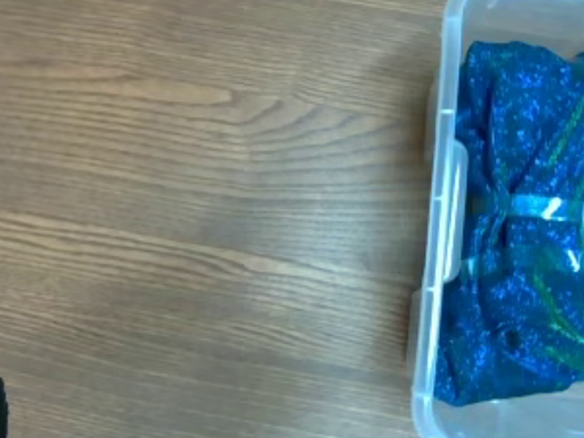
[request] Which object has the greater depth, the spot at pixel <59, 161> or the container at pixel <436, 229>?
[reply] The spot at pixel <59, 161>
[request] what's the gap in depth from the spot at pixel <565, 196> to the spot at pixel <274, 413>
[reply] Around 4.0 in
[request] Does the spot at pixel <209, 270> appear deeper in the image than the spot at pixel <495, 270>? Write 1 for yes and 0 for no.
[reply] 1
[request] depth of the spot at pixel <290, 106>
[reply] Around 19.5 in
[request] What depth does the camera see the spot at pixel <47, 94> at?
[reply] Around 19.6 in
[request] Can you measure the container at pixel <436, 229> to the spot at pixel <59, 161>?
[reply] Around 11.7 in
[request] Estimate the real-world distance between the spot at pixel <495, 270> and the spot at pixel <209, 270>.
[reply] Around 8.4 in
